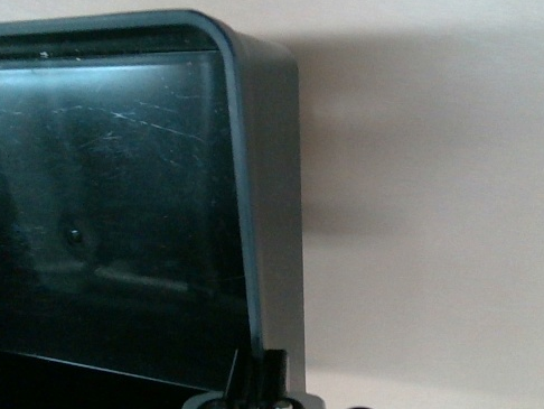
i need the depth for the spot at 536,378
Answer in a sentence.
The distance between the lens and the spot at 536,378 is 303 millimetres.

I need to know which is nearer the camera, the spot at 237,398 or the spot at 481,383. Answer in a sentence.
Of the spot at 481,383 and the spot at 237,398, the one nearer the lens is the spot at 237,398.

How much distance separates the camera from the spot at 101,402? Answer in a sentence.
The range from the camera to the spot at 101,402 is 280 millimetres.

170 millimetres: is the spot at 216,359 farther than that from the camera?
yep

